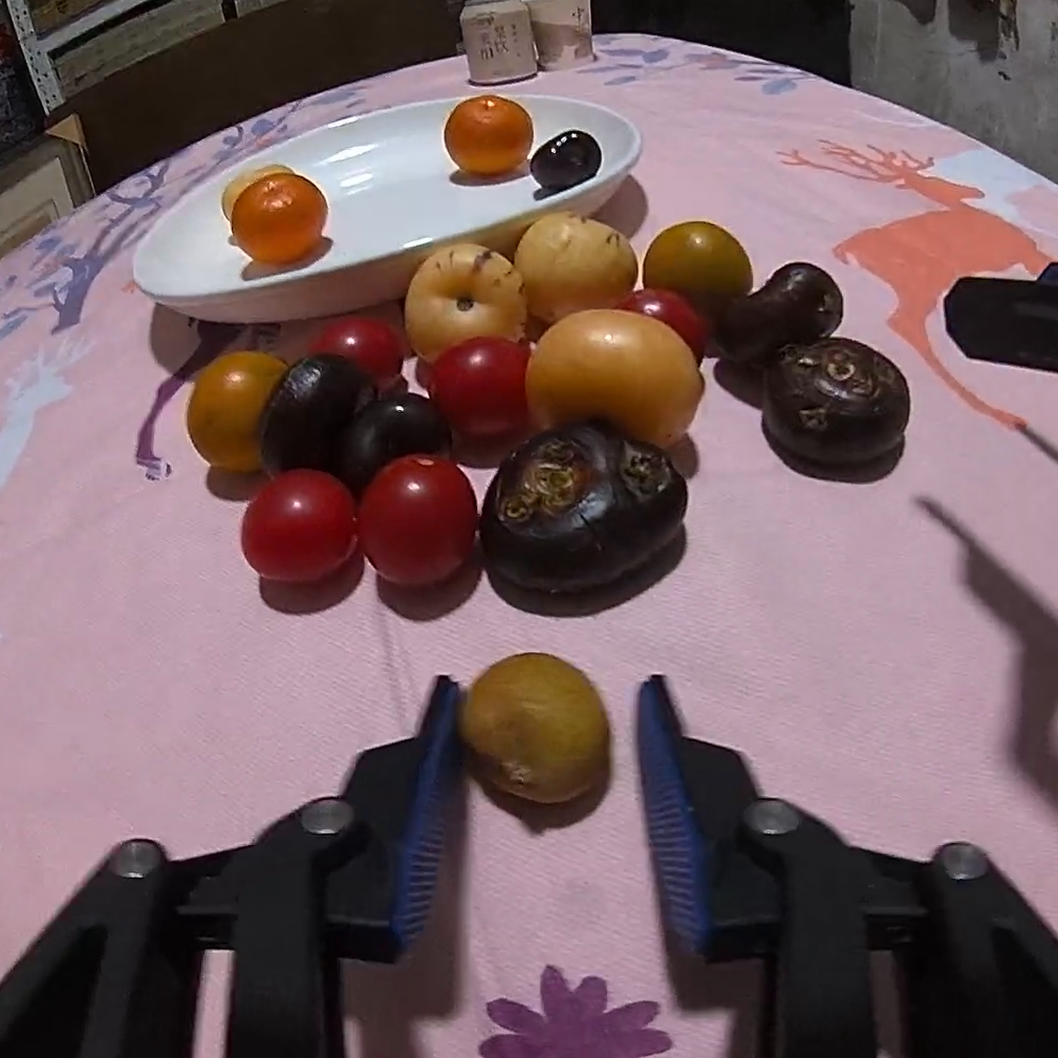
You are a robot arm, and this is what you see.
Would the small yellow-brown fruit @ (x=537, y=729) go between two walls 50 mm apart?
Yes.
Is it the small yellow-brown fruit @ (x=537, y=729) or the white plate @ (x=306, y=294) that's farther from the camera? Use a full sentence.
Comparing the small yellow-brown fruit @ (x=537, y=729) with the white plate @ (x=306, y=294), the object at greater depth is the white plate.
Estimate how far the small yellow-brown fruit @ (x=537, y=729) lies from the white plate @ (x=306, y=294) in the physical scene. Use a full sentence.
Measured in 3D, the distance from the white plate @ (x=306, y=294) to the small yellow-brown fruit @ (x=537, y=729) is 16.7 cm.
